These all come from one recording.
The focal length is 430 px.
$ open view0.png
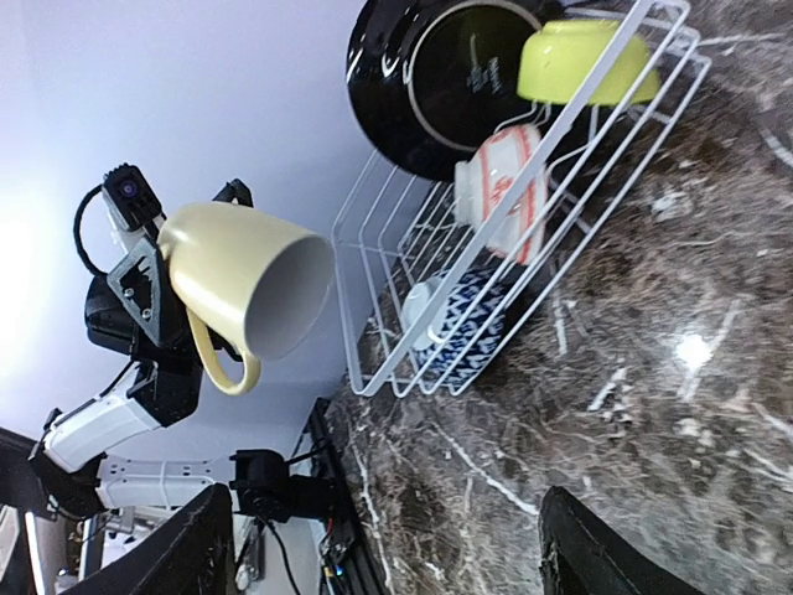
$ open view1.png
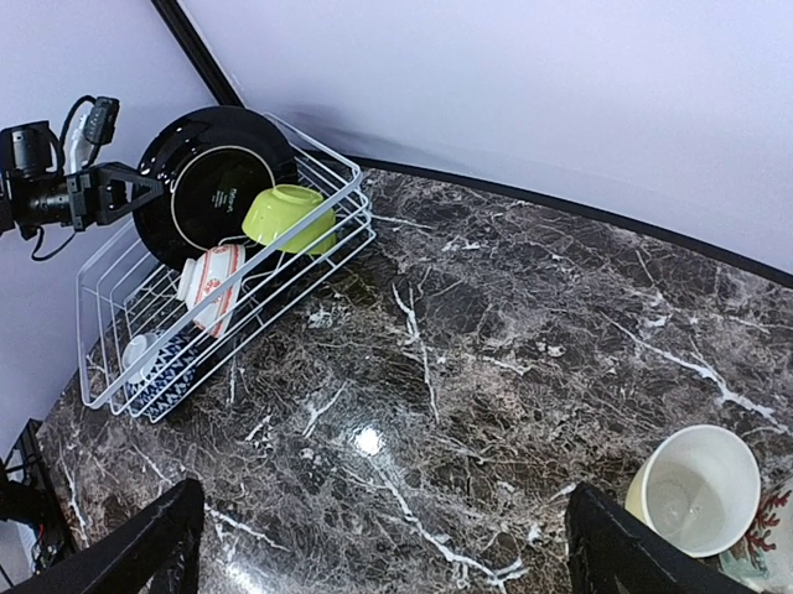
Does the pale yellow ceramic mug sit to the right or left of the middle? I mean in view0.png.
left
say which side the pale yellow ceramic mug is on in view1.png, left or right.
right
